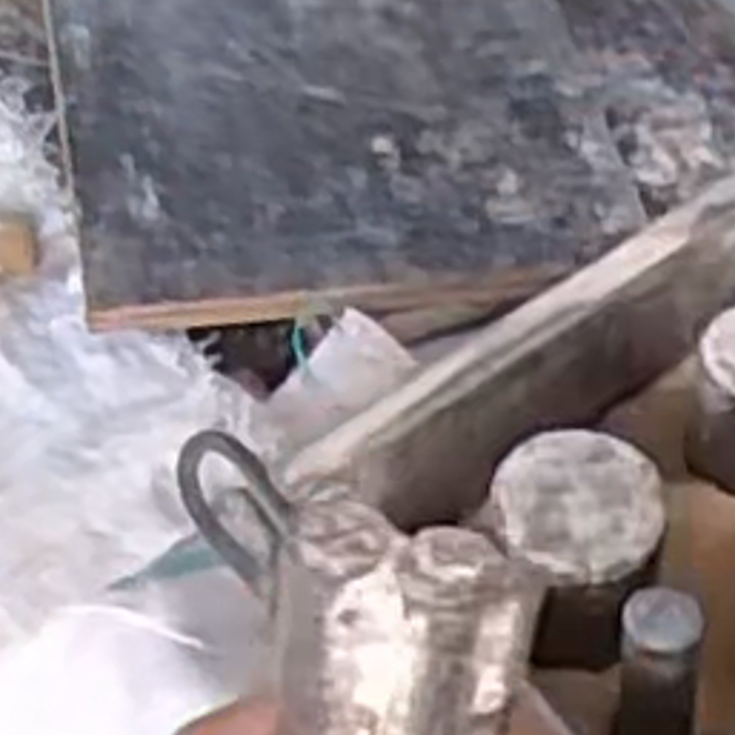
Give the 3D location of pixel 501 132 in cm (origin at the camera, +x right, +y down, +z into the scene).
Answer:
(6.1, -10.7, 85.1)

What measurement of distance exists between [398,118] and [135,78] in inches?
4.78

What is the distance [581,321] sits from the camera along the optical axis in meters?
0.679

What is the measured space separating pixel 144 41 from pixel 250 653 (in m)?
0.295

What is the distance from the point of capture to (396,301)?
2.602 feet

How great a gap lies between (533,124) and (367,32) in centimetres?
8.9

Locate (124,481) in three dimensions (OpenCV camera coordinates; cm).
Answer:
(-9.7, 4.5, 74.7)

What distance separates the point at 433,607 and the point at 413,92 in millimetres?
606

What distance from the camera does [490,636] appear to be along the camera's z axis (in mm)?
279

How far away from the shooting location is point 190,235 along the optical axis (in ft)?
2.578

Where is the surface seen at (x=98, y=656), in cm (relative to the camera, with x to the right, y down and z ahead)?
(-10.3, 11.0, 72.4)

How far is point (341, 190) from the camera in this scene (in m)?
0.816

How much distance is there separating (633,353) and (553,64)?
225 millimetres

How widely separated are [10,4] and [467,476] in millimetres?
454

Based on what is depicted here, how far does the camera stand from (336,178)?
82.0cm

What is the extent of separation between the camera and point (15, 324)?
0.844 meters

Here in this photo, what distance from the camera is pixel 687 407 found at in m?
0.721

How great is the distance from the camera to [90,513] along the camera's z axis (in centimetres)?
74.1
